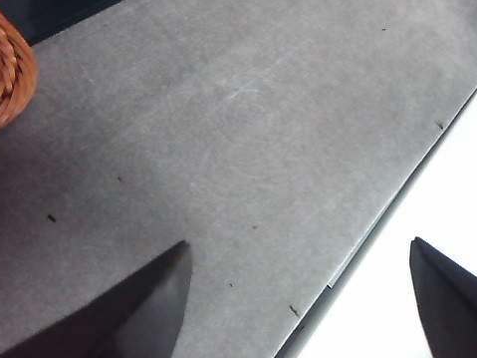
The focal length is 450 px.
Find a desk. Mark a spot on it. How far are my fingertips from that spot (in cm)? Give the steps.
Where the fingertips would meet: at (305, 252), depth ≈ 12.3 cm
Desk: at (275, 103), depth ≈ 35.5 cm
Forward = object depth - fingertip depth = 35.5 - 12.3 = 23.2 cm
Right of the fingertips ≈ -2.2 cm
Down from the fingertips ≈ -6.1 cm
Total distance = √(forward² + right² + down²) = √(23.2² + (-2.2)² + (-6.1)²) = 24.1 cm
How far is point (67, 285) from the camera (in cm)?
25.3
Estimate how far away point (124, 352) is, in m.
0.085
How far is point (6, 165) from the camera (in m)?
0.263
